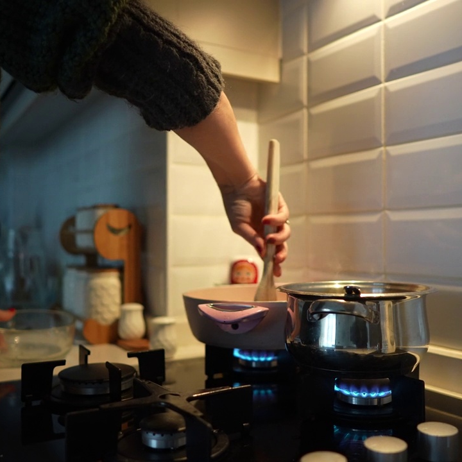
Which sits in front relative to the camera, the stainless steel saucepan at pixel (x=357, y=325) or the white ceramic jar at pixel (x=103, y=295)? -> stainless steel saucepan
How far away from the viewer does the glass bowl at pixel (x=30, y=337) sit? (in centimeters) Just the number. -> 128.6
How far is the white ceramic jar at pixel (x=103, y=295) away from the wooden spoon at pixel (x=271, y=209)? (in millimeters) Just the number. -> 477
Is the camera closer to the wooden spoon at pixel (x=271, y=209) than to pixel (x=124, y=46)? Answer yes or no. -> no
